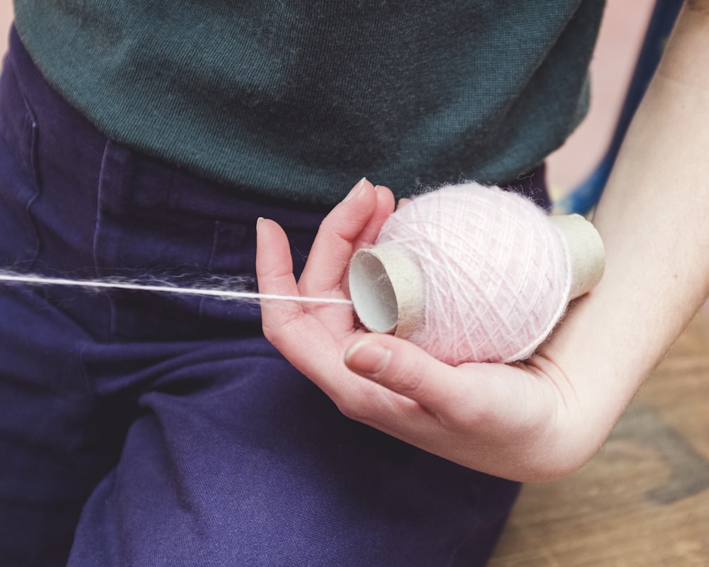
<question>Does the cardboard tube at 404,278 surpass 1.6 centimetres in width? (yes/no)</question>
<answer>yes</answer>
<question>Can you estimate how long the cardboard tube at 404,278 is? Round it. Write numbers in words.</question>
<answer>ten centimetres</answer>
